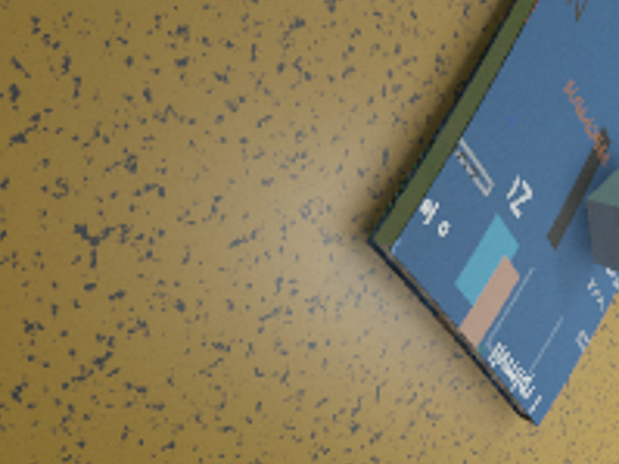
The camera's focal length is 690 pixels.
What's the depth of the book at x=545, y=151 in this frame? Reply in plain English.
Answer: From the viewpoint of this photo, the book at x=545, y=151 is 26.4cm away.
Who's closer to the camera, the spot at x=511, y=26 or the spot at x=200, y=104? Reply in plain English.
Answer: Comparing the spot at x=511, y=26 and the spot at x=200, y=104, the smaller distance from the camera belongs to the spot at x=200, y=104.
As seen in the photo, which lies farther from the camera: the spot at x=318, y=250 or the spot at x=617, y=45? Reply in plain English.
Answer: Of the spot at x=318, y=250 and the spot at x=617, y=45, the camera is farther from the spot at x=617, y=45.
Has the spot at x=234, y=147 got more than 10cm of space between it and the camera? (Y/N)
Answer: Y
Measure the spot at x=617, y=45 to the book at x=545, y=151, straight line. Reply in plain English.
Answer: The straight-line distance between the spot at x=617, y=45 and the book at x=545, y=151 is 7.1cm.
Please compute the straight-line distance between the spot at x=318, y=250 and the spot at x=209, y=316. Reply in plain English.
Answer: From the spot at x=318, y=250 to the spot at x=209, y=316 it is 4.2cm.
